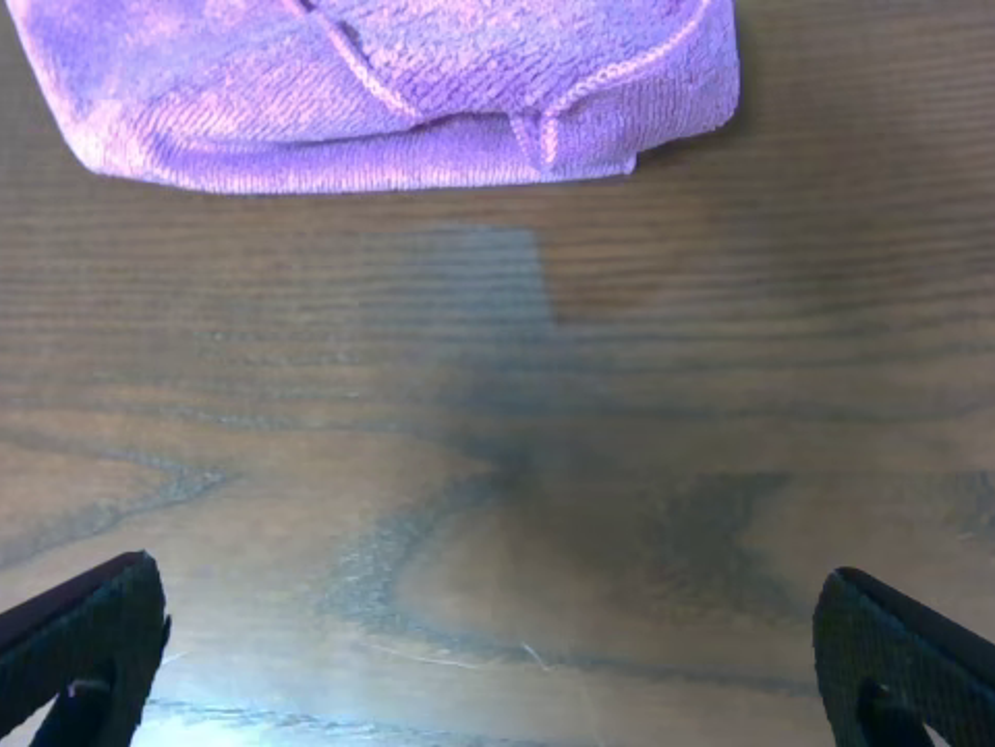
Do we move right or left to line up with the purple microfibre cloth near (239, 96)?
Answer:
To center on the purple microfibre cloth near (239, 96), the arm must translate left.
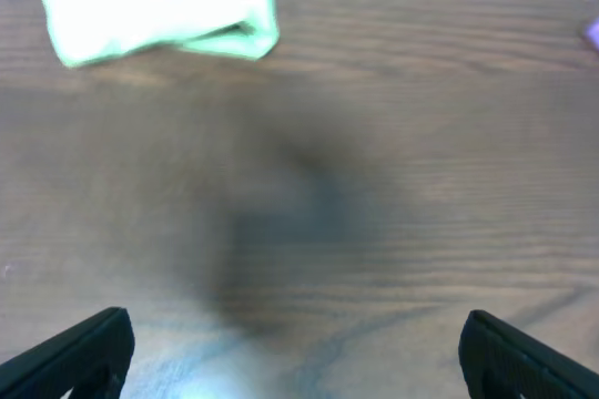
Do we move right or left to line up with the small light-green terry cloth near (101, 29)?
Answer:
To center on the small light-green terry cloth near (101, 29), the arm must translate left.
